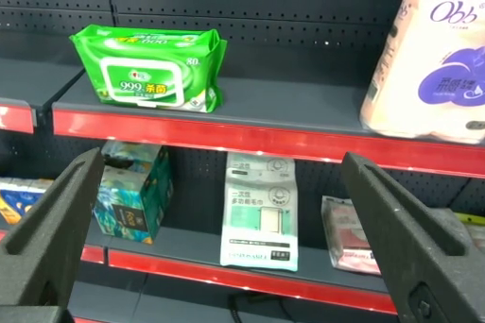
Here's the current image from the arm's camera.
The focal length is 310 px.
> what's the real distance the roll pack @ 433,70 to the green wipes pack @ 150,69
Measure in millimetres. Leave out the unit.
329
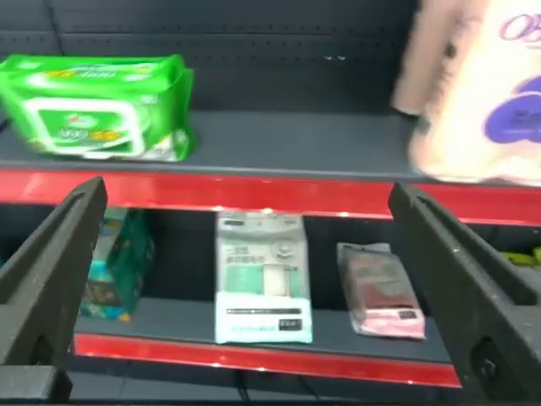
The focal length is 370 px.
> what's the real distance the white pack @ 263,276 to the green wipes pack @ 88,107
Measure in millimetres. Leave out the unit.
426
